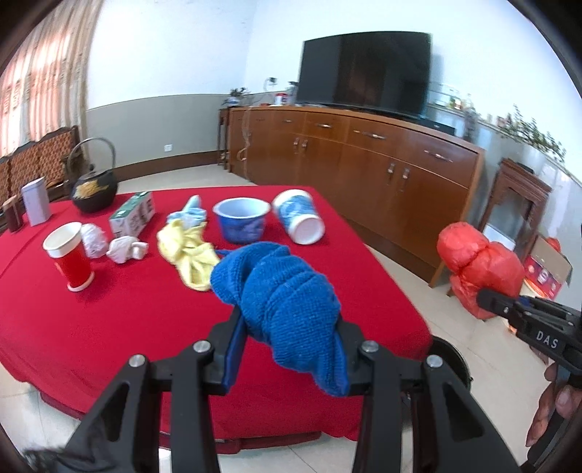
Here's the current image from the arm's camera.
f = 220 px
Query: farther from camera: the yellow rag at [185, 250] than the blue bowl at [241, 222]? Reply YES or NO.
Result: NO.
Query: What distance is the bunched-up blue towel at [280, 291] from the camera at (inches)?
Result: ~3.8 inches.
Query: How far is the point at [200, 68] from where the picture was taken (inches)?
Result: ~75.1 inches.
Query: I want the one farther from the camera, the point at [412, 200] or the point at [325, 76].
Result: The point at [325, 76].
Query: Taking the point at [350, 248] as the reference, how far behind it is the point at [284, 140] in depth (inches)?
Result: ~47.9 inches.
